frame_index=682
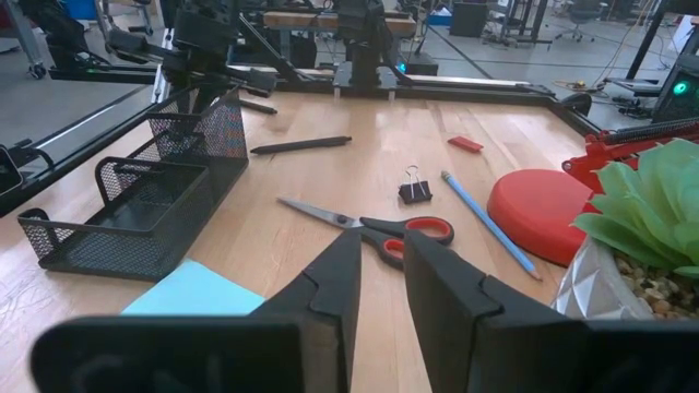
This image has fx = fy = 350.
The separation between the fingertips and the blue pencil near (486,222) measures 0.276 meters.
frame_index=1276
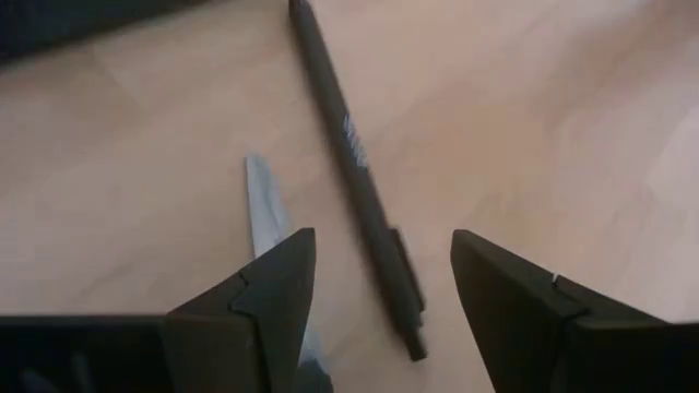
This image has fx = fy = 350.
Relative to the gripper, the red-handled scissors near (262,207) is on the left.
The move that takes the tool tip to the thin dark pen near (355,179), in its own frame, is 0.008 meters left, 0.017 meters up and 0.023 meters forward.
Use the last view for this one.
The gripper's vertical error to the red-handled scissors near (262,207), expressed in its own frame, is 0.012 meters up.
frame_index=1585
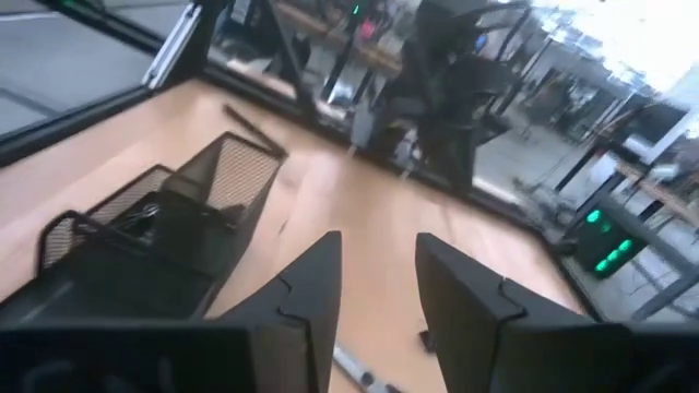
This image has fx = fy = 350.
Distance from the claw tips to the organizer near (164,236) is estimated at 0.191 meters.
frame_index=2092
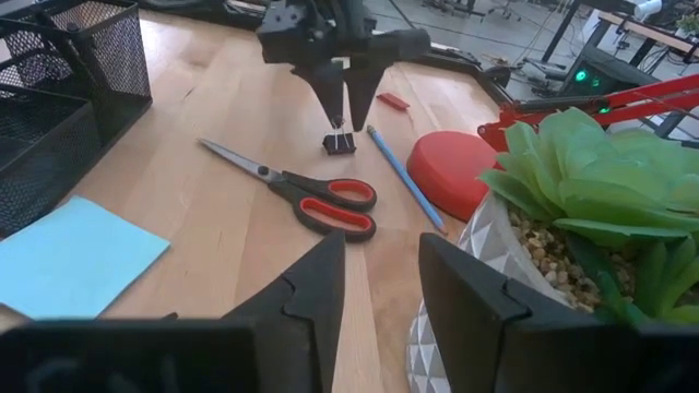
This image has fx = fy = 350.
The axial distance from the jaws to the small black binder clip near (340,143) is 0.285 meters.
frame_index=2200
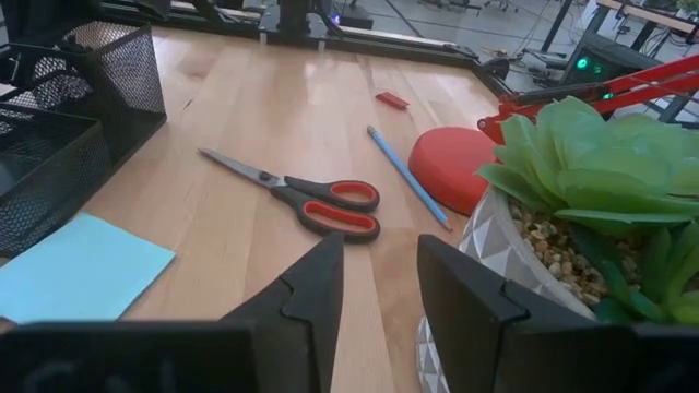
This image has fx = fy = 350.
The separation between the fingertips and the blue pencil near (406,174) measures 0.267 meters.
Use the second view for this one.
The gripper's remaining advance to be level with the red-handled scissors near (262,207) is 0.008 meters.
